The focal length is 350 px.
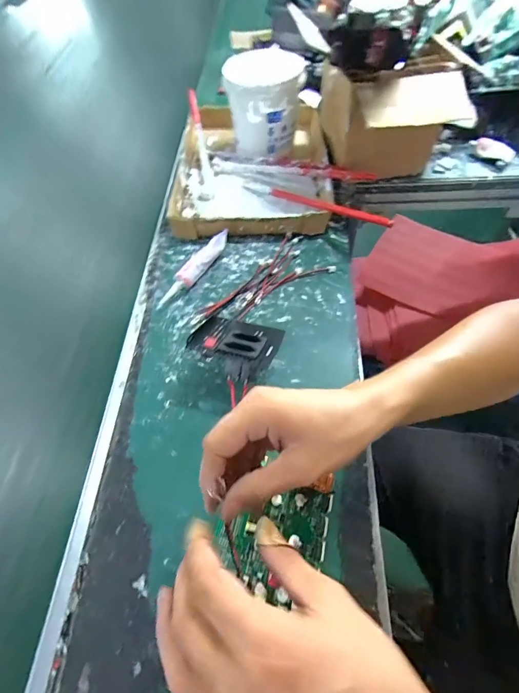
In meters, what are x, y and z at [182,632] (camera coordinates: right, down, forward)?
(-0.040, 0.148, 0.183)

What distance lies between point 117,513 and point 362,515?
0.766 feet

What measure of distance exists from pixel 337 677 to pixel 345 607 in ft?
0.11

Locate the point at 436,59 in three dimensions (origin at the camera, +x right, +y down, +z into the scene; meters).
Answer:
(0.228, -0.371, 0.458)

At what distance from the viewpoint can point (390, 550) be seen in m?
0.50

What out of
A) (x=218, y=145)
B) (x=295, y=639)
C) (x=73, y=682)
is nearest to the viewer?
(x=295, y=639)

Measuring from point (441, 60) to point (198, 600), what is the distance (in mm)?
601

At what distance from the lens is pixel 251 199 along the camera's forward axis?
57.2 centimetres

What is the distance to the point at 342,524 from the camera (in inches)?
13.01

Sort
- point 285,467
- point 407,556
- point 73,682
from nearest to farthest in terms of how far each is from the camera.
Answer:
point 285,467 < point 73,682 < point 407,556

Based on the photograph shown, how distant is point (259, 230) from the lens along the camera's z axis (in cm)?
51.6

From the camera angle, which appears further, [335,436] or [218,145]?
[218,145]

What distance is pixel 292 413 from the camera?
22.6 centimetres

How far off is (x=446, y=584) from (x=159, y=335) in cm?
49.1

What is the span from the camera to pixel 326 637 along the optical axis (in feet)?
0.54

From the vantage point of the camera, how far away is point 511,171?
21.26 inches

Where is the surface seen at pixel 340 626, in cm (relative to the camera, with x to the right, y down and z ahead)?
(4.0, 13.6, 17.3)

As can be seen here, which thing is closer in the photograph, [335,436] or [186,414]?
[335,436]

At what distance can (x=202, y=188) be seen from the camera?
0.59 m

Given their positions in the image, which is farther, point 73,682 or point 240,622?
point 73,682

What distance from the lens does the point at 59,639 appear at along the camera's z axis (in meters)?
0.30

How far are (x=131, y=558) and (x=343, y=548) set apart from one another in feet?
0.63

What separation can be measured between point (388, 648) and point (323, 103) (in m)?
0.71
